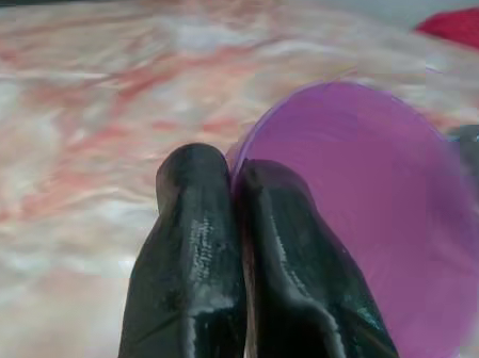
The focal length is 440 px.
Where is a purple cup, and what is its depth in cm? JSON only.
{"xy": [394, 193], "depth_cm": 12.9}
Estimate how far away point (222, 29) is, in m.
0.76
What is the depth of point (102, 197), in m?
0.33
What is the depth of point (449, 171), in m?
0.13
